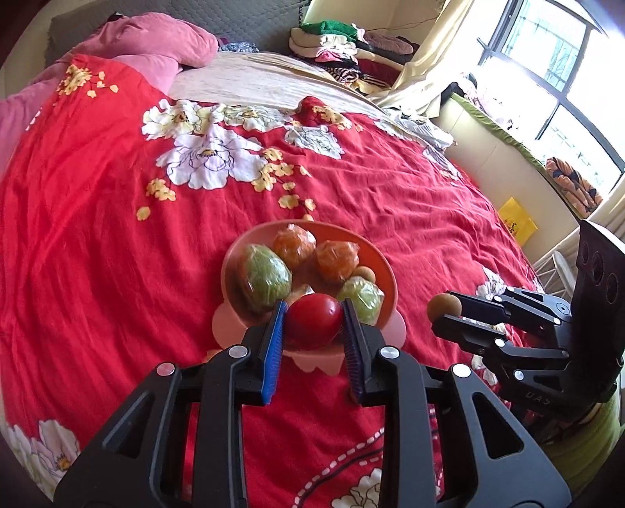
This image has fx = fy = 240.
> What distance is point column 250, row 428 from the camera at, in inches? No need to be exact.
The depth is 5 in.
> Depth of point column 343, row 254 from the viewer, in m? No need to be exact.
I'd say 0.21 m.
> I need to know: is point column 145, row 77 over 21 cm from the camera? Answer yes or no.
Yes
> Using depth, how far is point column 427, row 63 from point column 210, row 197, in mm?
Just about 1796 mm.
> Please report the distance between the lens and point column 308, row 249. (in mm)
About 208 mm from the camera.
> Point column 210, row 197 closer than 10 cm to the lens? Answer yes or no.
No
